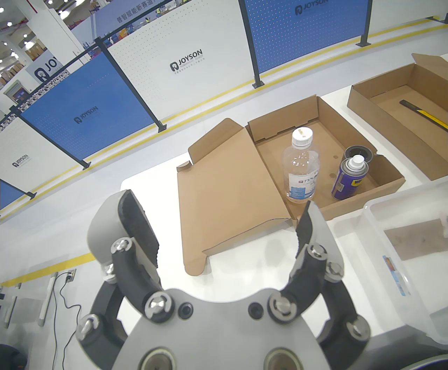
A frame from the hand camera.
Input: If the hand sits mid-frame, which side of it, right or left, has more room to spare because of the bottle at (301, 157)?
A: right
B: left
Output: B
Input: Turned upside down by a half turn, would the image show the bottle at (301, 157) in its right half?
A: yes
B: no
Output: B
